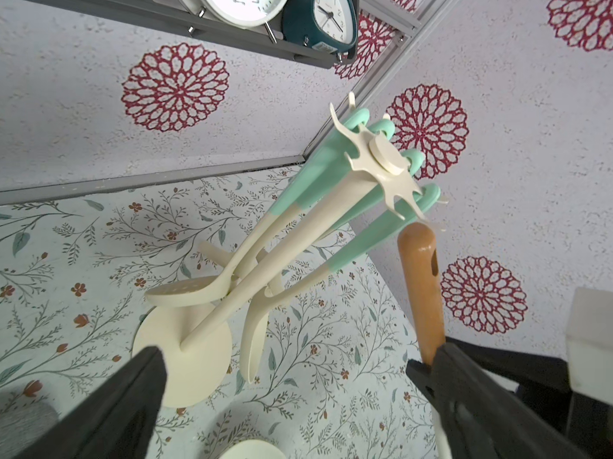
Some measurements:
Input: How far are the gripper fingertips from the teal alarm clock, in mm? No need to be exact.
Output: 361 mm
